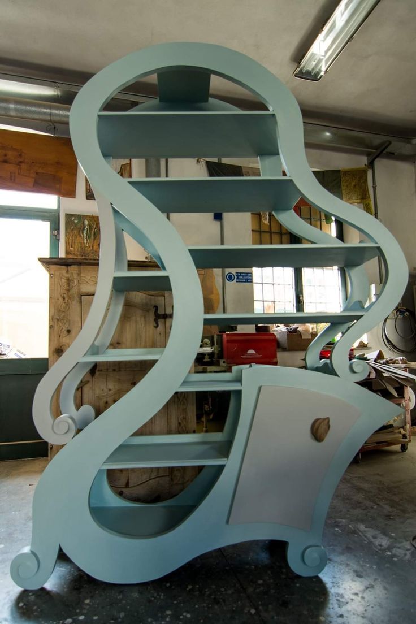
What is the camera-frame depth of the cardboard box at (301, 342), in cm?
403.5
